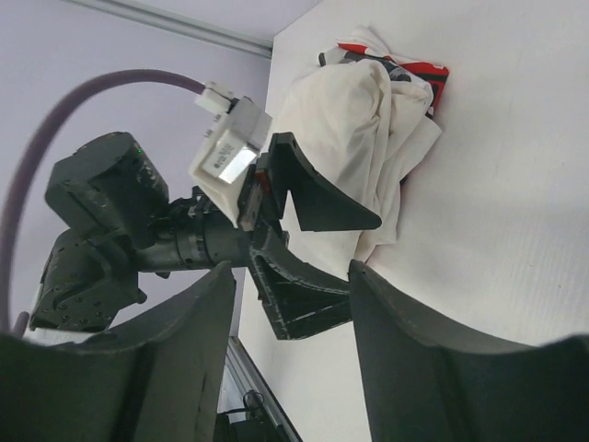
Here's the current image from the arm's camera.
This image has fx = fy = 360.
the small white tag at [225, 152] depth along approach from the jaw tips (cm) ... 8.8
the small white tag at [225, 152] horizontal side vs hand ... left
